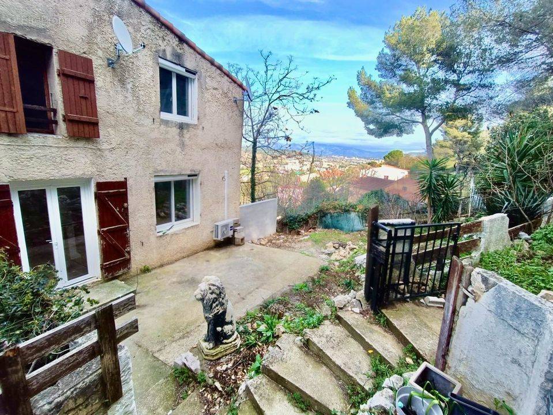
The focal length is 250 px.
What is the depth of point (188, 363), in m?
3.193
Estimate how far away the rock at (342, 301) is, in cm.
389.6
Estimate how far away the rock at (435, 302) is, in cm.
370.5
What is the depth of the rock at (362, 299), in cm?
388.1
